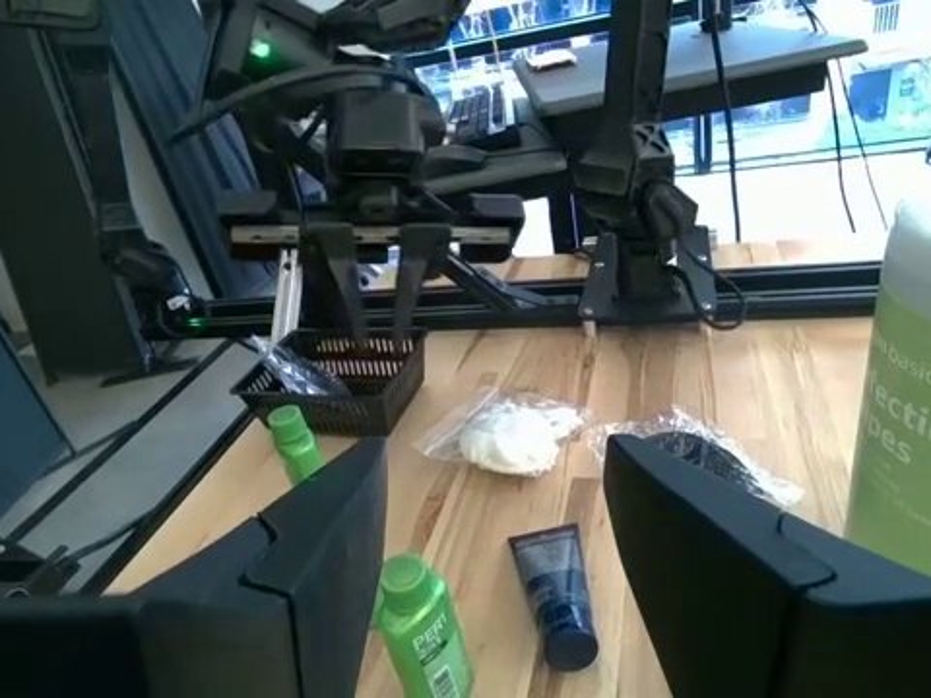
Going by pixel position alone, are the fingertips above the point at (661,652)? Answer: Yes.
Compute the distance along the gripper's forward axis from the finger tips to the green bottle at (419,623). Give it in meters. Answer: 0.125 m in the pointing direction.
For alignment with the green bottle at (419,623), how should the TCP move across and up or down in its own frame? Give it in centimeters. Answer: You'd move 2.3 cm to the left and 15.9 cm down.
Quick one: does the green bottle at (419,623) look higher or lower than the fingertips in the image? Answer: The green bottle at (419,623) is lower in the image.
